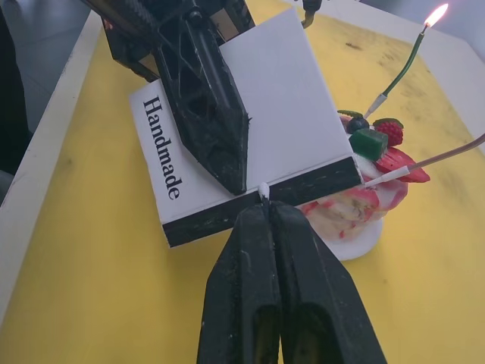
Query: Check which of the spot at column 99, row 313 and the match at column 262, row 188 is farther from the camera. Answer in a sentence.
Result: Measured from the camera, the farther of the spot at column 99, row 313 and the match at column 262, row 188 is the spot at column 99, row 313.
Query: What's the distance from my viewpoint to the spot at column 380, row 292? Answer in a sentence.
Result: Looking through the camera, the spot at column 380, row 292 is about 0.232m away.
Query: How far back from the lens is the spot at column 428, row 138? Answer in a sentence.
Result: The picture puts the spot at column 428, row 138 at a depth of 0.374m.
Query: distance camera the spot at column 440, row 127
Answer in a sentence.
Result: From the viewpoint of this photo, the spot at column 440, row 127 is 0.403m away.
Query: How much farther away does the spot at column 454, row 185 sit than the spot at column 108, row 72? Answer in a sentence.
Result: The offset in depth of the spot at column 454, row 185 relative to the spot at column 108, row 72 is 0.082m.
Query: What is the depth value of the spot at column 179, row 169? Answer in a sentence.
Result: In camera coordinates, the spot at column 179, row 169 has a depth of 0.119m.
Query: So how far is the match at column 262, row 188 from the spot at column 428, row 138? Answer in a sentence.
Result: The straight-line distance between the match at column 262, row 188 and the spot at column 428, row 138 is 0.358m.
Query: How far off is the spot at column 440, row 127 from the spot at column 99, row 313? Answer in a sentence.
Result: The distance from the spot at column 99, row 313 to the spot at column 440, row 127 is 0.454m.
